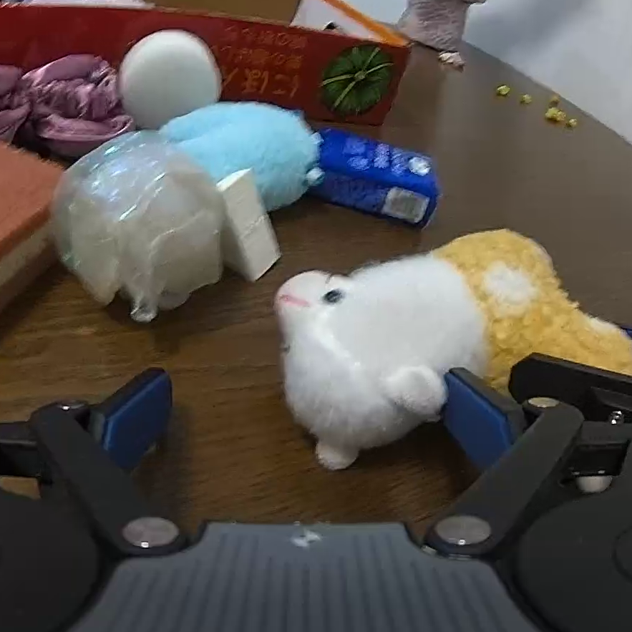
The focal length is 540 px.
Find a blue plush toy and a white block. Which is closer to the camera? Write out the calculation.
Blue plush toy: at (243, 149), depth ≈ 26.3 cm
White block: at (251, 225), depth ≈ 22.6 cm
Compare the depths: 22.6 < 26.3
Closer to the camera: white block
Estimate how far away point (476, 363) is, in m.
0.163
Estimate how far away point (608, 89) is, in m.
0.739
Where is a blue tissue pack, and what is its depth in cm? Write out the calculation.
Position in the image: (378, 175)
Endpoints: (319, 162), (438, 196)
Apparent size = √((438 − 319)² + (196 − 162)²) = 124 px
Real size ≈ 6.8 cm
Depth = focal length × real size / apparent size = 540 × 6.8 / 124 = 29.6 cm
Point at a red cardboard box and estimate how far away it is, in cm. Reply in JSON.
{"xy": [239, 61], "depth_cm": 35.3}
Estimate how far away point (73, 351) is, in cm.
17.4
